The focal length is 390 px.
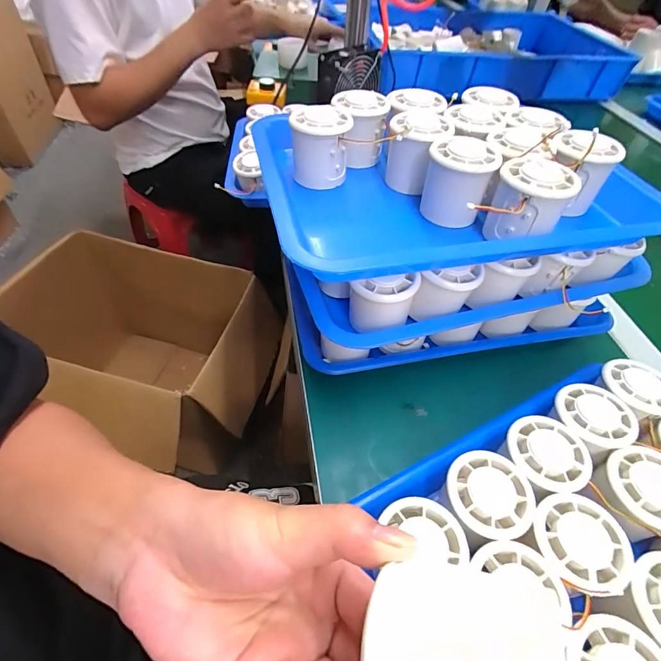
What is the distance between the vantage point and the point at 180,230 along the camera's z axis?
4.021 feet

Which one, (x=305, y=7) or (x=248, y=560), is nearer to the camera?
(x=248, y=560)

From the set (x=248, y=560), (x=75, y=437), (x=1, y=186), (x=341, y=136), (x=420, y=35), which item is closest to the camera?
(x=248, y=560)

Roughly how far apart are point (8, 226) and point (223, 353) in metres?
1.203

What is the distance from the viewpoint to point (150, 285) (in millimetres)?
1008

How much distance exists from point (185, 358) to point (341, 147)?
1.045 metres

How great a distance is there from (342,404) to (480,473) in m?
0.134

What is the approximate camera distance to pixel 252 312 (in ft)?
3.315

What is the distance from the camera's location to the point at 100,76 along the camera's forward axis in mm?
702

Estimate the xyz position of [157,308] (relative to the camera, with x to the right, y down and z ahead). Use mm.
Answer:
(-473, -61, 1062)

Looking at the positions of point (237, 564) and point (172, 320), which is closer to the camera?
point (237, 564)

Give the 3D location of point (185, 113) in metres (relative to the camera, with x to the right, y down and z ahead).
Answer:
(-0.344, -0.514, 0.918)

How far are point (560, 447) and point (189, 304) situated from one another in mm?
937

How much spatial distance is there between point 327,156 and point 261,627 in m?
0.342

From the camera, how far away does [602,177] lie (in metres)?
0.338

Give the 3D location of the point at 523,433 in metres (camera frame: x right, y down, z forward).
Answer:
(0.146, 0.078, 0.292)

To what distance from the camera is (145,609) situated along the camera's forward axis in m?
0.165

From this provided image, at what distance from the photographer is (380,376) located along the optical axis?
1.201 feet

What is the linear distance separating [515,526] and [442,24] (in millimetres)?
1335

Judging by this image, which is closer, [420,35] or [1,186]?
[420,35]

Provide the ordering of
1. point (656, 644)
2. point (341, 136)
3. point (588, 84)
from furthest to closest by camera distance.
point (588, 84), point (341, 136), point (656, 644)

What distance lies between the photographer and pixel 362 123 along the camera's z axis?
1.203ft

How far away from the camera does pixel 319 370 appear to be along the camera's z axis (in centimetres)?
36.0
